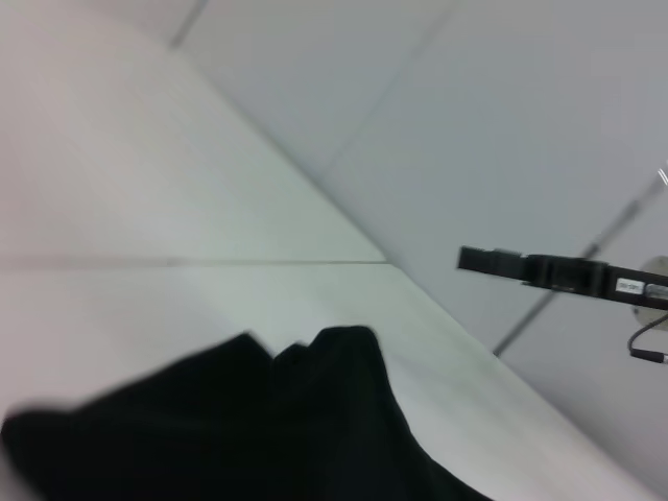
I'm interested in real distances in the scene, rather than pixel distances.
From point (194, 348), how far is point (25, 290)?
11.8 centimetres

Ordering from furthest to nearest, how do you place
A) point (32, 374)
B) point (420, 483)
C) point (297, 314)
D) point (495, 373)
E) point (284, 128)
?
point (284, 128) → point (495, 373) → point (297, 314) → point (420, 483) → point (32, 374)

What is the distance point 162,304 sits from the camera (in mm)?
481

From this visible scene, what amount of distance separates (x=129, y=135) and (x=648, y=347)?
68.9 centimetres

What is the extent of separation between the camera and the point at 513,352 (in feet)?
2.922

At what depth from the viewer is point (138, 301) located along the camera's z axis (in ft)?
1.528

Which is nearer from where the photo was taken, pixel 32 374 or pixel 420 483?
pixel 32 374

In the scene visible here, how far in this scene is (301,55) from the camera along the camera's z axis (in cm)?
103.9

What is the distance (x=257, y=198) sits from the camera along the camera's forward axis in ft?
2.674

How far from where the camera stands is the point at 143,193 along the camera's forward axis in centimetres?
61.7

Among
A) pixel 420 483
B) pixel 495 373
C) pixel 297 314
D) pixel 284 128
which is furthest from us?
pixel 284 128

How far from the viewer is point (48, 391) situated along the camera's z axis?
34.5 cm

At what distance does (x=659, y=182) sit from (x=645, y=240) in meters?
0.075

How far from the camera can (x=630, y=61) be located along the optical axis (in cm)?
81.5

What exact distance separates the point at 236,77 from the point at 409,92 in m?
0.319

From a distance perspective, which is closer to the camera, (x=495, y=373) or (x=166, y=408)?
(x=166, y=408)

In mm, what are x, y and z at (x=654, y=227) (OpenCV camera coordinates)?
(413, -35, 809)

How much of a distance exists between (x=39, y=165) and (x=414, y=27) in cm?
61.4

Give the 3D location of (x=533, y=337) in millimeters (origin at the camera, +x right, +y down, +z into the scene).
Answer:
(284, 114, 879)

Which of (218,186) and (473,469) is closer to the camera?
(473,469)

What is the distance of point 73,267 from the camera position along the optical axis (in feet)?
1.485

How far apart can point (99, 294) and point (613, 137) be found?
675mm

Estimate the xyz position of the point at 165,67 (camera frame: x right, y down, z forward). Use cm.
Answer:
(-26.4, -30.7, 105.0)
